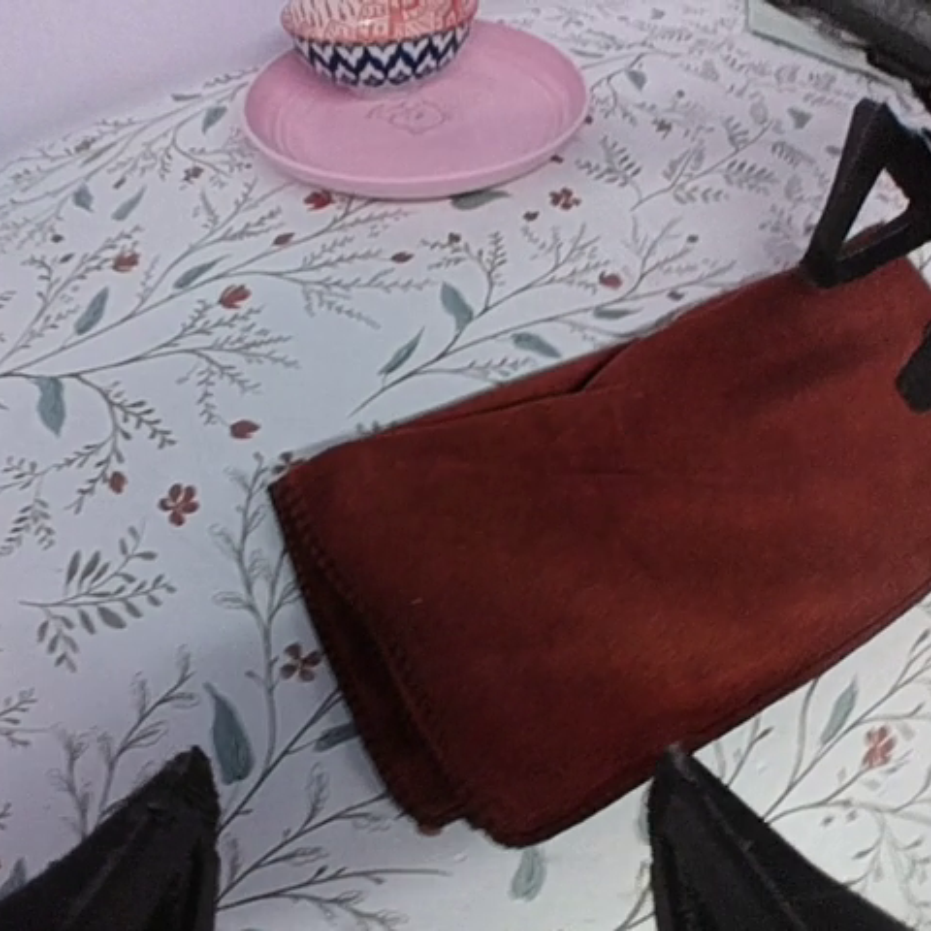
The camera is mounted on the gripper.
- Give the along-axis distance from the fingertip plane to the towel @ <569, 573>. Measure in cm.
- 11.2 cm
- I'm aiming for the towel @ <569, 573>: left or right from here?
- Right
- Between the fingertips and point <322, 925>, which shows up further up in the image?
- The fingertips
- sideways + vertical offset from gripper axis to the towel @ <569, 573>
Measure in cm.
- Right by 4.4 cm, then down by 3.8 cm
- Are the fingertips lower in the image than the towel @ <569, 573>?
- Yes
